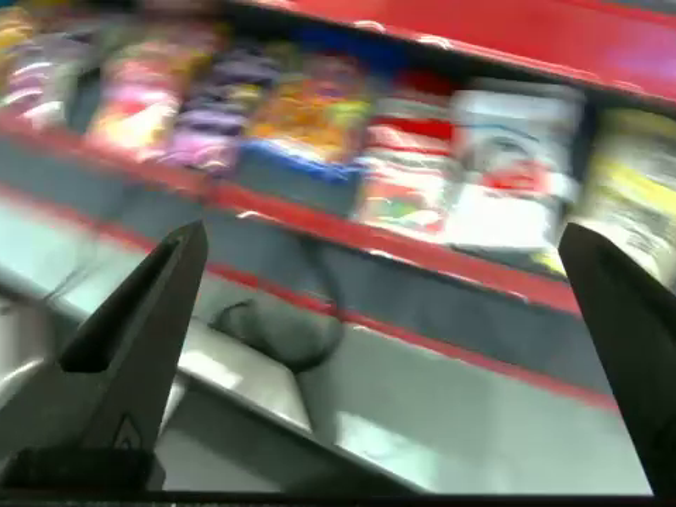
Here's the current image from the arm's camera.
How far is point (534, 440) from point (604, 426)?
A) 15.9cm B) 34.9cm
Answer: A) 15.9cm
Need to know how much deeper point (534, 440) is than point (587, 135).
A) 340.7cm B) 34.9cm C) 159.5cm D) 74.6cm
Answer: B) 34.9cm
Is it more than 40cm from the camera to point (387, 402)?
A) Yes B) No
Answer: A) Yes
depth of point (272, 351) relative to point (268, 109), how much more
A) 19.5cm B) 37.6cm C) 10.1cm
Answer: B) 37.6cm
